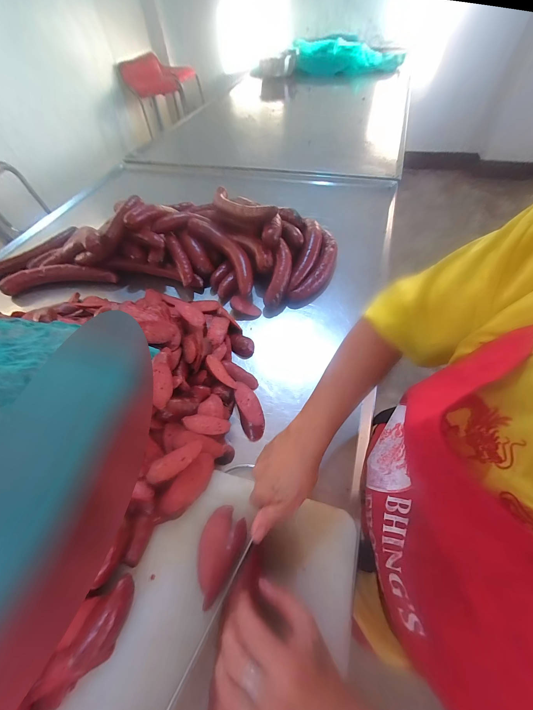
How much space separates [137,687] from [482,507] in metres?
0.360

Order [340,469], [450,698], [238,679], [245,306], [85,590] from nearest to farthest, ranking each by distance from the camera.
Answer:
[450,698], [238,679], [85,590], [340,469], [245,306]

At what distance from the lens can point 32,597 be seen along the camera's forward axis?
0.260 meters

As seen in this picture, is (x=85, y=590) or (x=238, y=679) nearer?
(x=238, y=679)

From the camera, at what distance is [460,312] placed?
235 mm

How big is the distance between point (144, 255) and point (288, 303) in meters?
0.377

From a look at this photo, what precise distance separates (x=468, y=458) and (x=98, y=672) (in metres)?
0.415

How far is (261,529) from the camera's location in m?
0.285

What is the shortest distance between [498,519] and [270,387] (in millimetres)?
349

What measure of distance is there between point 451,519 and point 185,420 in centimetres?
32.6

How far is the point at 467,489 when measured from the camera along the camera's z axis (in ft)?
0.570

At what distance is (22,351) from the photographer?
34.0cm

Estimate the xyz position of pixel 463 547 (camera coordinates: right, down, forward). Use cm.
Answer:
(12.2, 12.0, 16.2)

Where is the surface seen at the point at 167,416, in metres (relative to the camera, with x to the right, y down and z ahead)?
(-0.149, 0.092, 0.387)

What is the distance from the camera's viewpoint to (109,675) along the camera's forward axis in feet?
0.849

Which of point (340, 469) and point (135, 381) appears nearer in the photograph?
point (135, 381)

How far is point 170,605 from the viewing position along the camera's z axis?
288mm

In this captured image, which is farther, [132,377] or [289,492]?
[132,377]

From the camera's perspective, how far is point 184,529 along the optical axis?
33.7 cm

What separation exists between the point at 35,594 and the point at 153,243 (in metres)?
0.634

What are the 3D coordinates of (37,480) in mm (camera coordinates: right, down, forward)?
(-261, 142, 291)

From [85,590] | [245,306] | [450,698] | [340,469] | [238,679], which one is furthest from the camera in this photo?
[245,306]

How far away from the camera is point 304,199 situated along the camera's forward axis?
1059 millimetres
